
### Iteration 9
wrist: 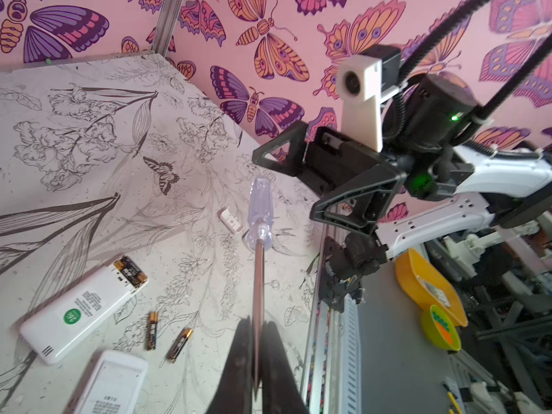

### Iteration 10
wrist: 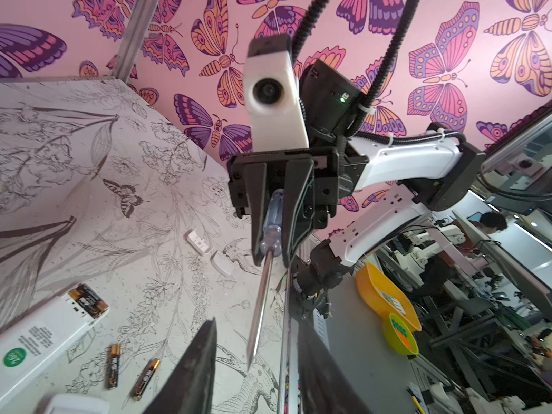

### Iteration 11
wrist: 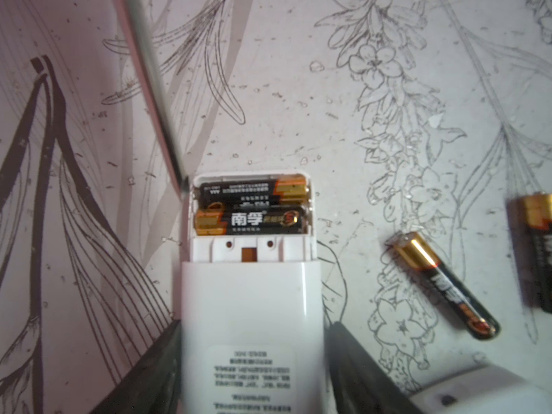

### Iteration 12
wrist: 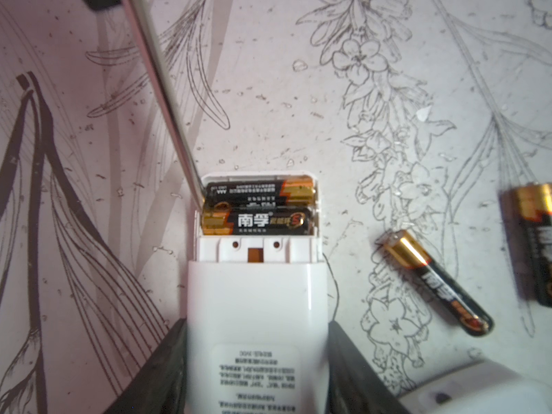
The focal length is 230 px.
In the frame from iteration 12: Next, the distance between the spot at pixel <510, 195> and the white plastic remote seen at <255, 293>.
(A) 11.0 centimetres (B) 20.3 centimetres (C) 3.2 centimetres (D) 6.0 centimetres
A
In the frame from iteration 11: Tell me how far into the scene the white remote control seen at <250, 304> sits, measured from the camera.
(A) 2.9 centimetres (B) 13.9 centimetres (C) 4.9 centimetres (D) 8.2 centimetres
D
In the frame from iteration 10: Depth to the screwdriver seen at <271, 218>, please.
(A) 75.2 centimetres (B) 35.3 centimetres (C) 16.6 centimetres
C
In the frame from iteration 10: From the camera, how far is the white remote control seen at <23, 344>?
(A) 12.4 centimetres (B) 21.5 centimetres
B
